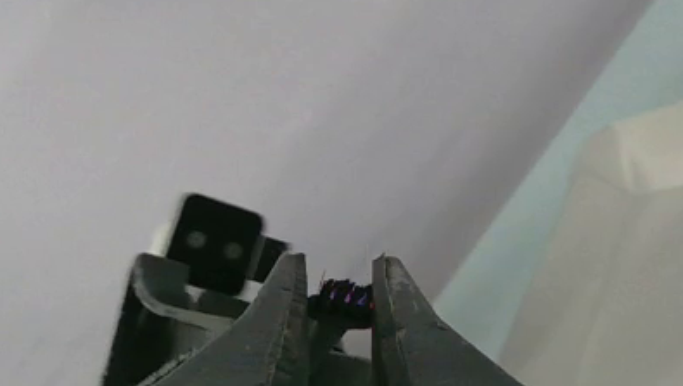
closer: the point at (37, 99) or the point at (562, 232)	the point at (562, 232)
distance from the point at (414, 262) to the point at (92, 120)	14.3 in
the point at (542, 51) distance from lens	31.9 in
the point at (414, 262) z-depth	32.1 in
the point at (92, 120) distance to camera	26.6 in
the point at (621, 289) depth from viewpoint	20.3 in
the point at (621, 289)–the point at (37, 99) distance	19.9 in
